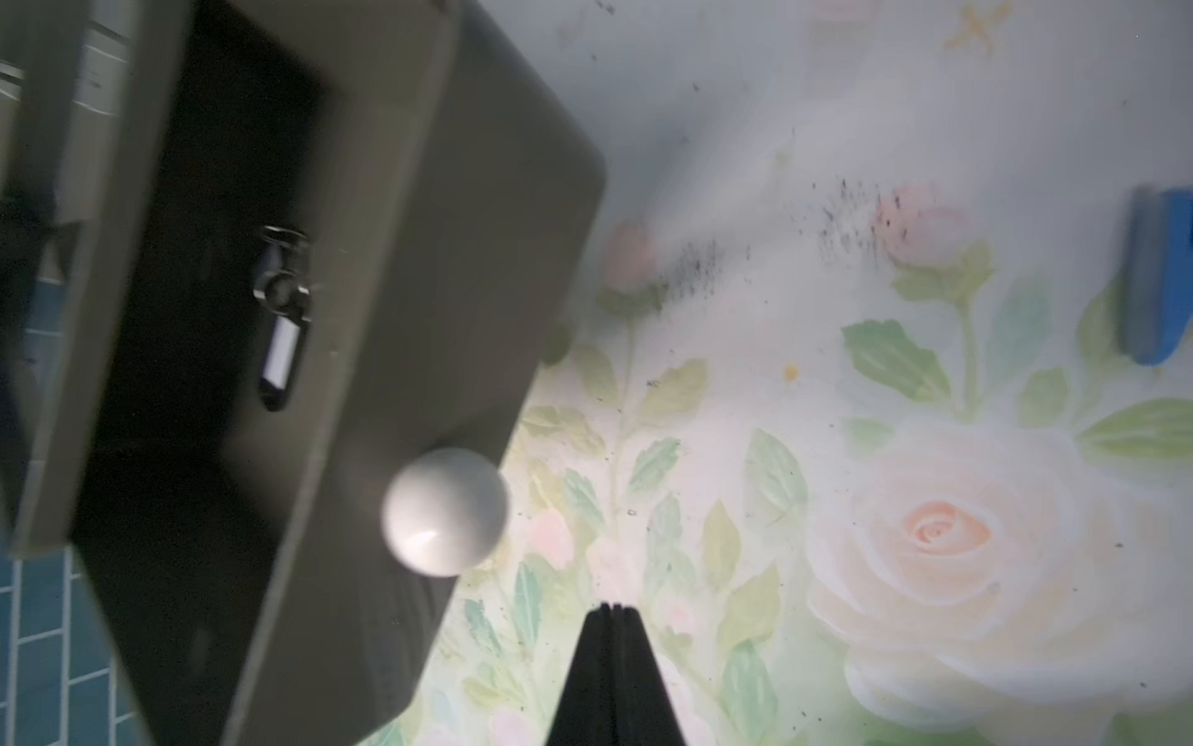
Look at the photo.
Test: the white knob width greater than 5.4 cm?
no

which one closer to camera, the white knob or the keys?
white knob

